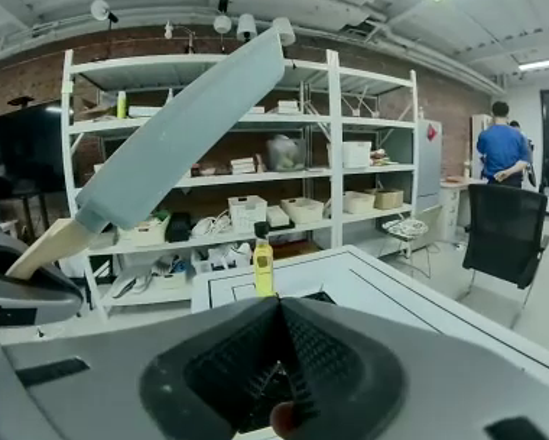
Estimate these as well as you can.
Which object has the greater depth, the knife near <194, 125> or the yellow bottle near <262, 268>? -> The yellow bottle
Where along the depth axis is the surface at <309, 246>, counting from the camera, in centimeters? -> 216 cm
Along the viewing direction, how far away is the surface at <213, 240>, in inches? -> 60 in
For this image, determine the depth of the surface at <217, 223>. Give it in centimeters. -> 160 cm
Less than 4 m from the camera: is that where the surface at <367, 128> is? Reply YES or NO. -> YES
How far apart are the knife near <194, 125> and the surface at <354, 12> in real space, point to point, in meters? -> 2.45 m
